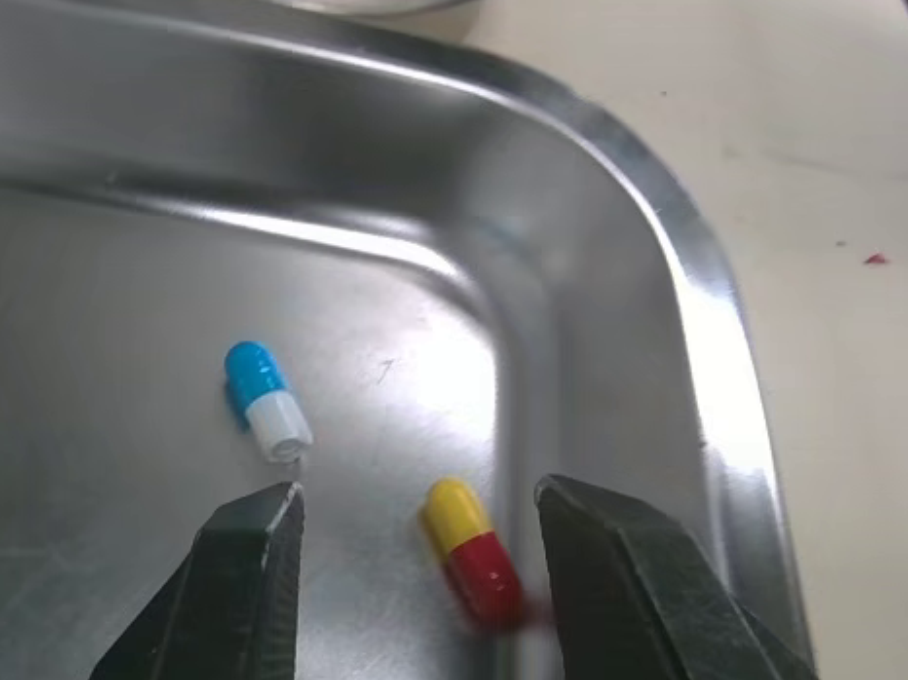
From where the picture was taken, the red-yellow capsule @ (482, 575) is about 11 cm away.
